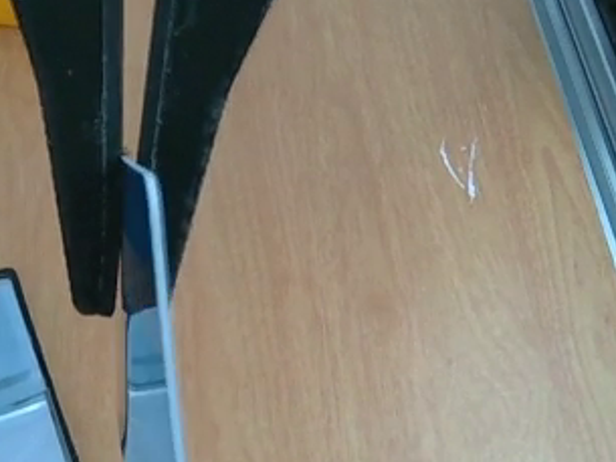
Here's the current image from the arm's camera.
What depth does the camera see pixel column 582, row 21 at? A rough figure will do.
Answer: around 58 cm
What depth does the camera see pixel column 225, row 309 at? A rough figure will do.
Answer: around 43 cm
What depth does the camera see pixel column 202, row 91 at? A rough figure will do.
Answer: around 10 cm
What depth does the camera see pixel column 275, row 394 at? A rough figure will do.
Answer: around 41 cm
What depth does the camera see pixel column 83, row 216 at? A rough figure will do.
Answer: around 10 cm
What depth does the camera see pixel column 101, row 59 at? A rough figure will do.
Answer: around 9 cm
